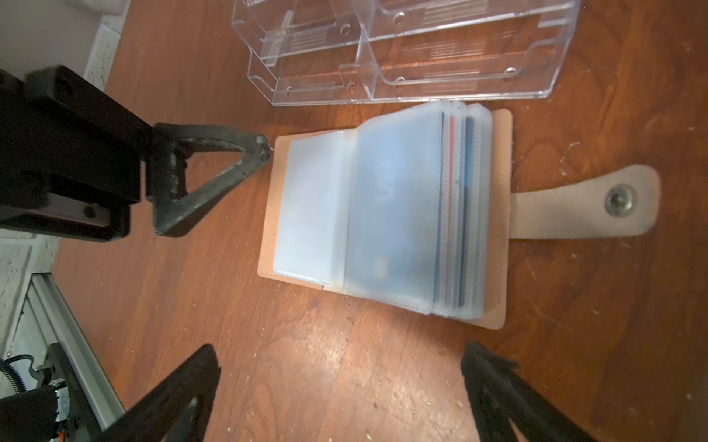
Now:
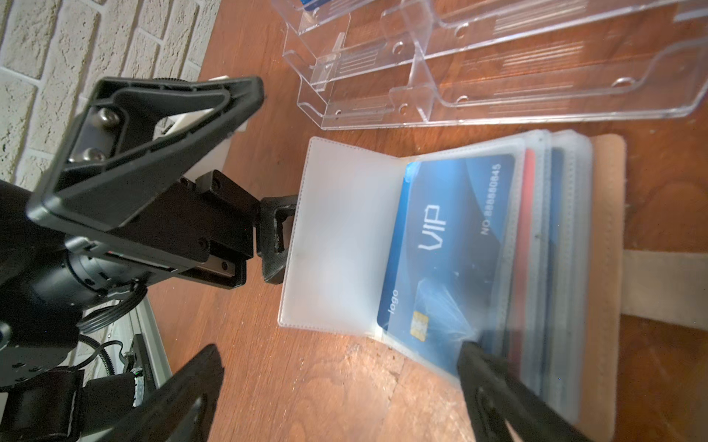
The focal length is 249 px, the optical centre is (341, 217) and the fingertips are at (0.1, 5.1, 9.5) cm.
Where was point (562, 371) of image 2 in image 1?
[473, 281]
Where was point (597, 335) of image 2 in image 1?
[495, 255]
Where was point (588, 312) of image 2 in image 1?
[490, 240]
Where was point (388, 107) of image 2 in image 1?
[337, 84]
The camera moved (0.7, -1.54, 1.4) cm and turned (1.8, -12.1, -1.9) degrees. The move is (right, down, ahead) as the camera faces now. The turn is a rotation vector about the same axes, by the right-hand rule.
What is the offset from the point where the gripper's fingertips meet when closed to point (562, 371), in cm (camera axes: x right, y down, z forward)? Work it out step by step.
Match in image 1: (473, 281)
Lens distortion: small
Without the rotation = (473, 281) rotated by (-1.8, 12.1, 1.9) degrees = (549, 306)
Shift in y = 306 − 371 = -65 px
Pixels from centre = 306 − 217 = 89 px
Depth = (focal length × move down − pixels from centre × move ahead) / shift = (249 × (-1.54) − 89 × 1.4) / (-65) = (-383.46 − 124.6) / (-65) = -508.06 / (-65) = 7.8 cm
Right of the camera ≈ 7.0 cm
Down from the camera ≈ 4.5 cm
Offset = (right, down, depth) − fingertips = (7.0, 4.5, 7.8) − (0.1, 5.1, 9.5) = (6.9, -0.6, -1.7) cm
Between the fingers? no
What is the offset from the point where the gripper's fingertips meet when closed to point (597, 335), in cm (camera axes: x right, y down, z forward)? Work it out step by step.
Match in image 1: (495, 255)
Lens distortion: small
Without the rotation = (495, 255) rotated by (-1.8, 12.1, 1.9) degrees = (580, 278)
Shift in y = 278 − 335 = -57 px
Pixels from centre = 278 − 217 = 61 px
Depth = (focal length × move down − pixels from centre × move ahead) / shift = (249 × (-1.54) − 61 × 1.4) / (-57) = (-383.46 − 85.4) / (-57) = -468.86 / (-57) = 8.2 cm
Right of the camera ≈ 8.5 cm
Down from the camera ≈ 3.7 cm
Offset = (right, down, depth) − fingertips = (8.5, 3.7, 8.2) − (0.1, 5.1, 9.5) = (8.4, -1.4, -1.3) cm
Between the fingers? no
